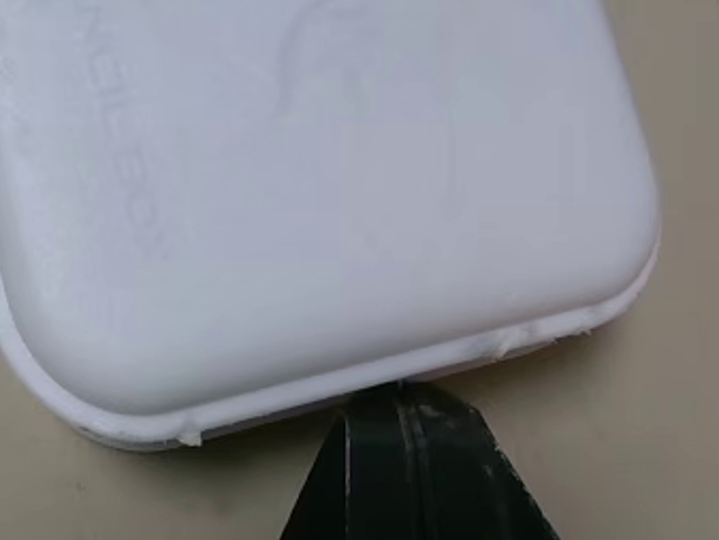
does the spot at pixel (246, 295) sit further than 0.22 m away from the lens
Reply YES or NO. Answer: NO
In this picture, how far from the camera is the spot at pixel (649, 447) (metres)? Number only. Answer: 0.124
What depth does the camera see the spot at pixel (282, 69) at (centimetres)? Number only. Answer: 10.5
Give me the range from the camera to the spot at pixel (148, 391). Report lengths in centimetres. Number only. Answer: 9.3
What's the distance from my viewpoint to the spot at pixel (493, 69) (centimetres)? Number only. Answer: 11.3
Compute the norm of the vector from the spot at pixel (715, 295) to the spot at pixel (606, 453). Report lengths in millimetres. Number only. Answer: 34
